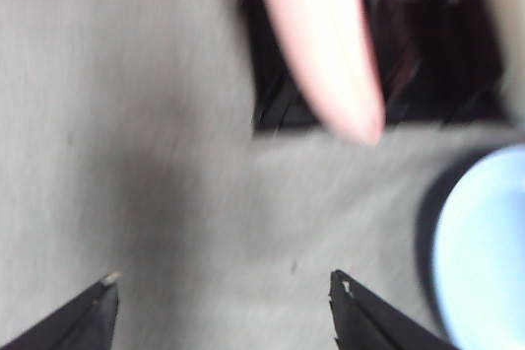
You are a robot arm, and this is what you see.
To face the pink plate at (316,35) head-on, the hand should translate 4.4 cm right and 6.0 cm up.
Projected onto the approach axis, the distance from the fingertips to the pink plate at (316,35) comes to 12.7 cm.
